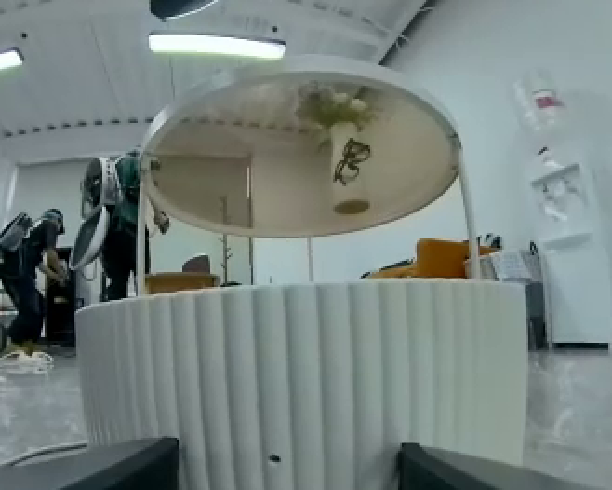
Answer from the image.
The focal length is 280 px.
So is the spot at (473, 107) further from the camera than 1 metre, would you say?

Yes

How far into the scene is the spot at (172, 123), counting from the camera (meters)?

0.35 metres

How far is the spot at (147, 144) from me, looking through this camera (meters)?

0.38 metres

